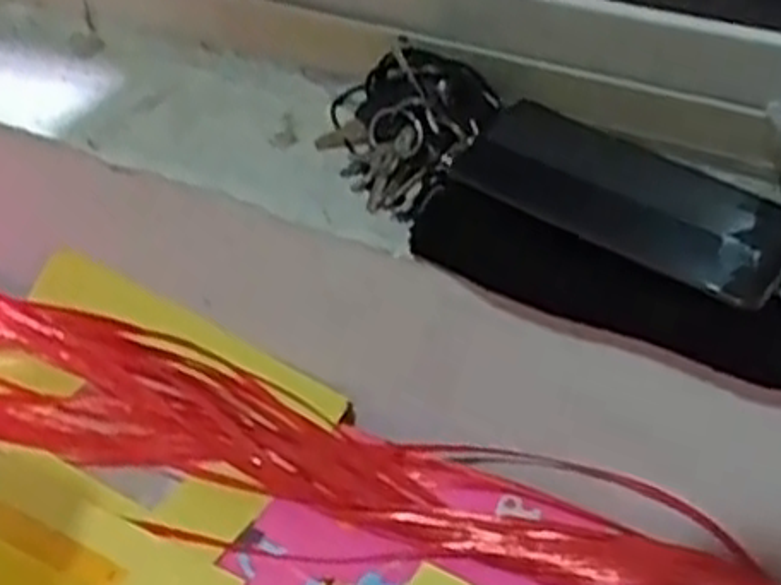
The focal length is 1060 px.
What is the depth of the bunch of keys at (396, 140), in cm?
58.9
